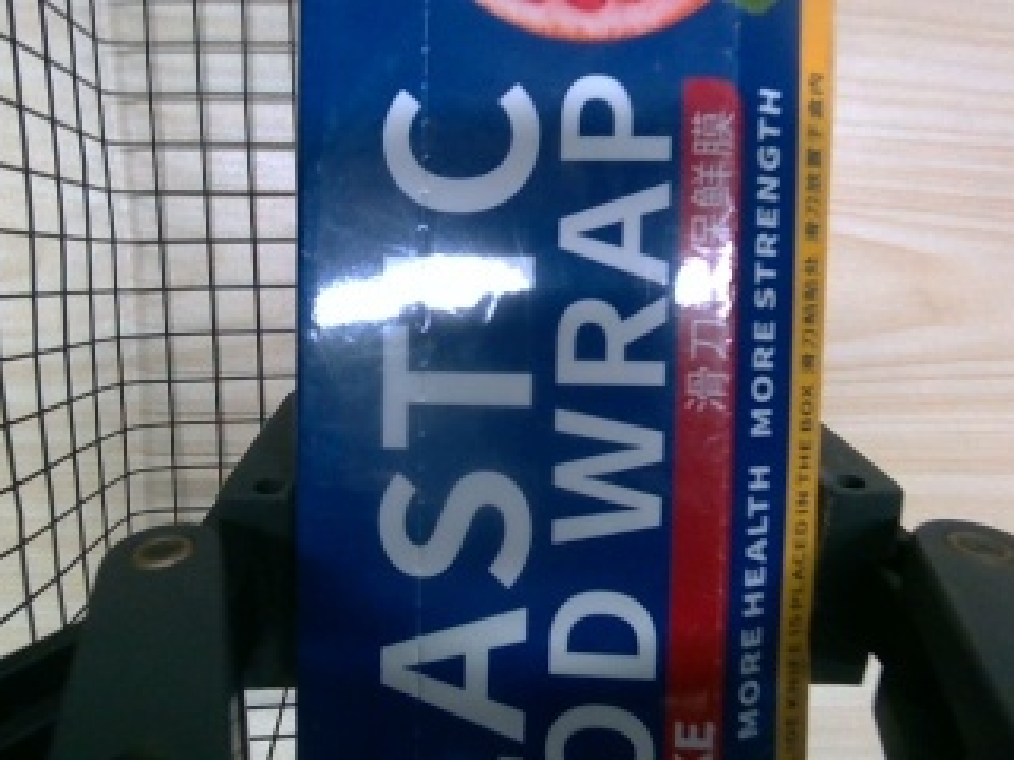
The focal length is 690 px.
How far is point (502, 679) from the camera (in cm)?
7.0
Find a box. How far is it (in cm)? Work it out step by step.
Position in the image: (568, 153)
Endpoints: (299, 380), (815, 380)
Size in pixels = 815 - 299 = 516 px
True size ≈ 5.2 cm
Depth = focal length × true size / size in pixels = 690 × 5.2 / 516 = 7.0 cm
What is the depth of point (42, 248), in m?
0.19
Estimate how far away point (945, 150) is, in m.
0.20
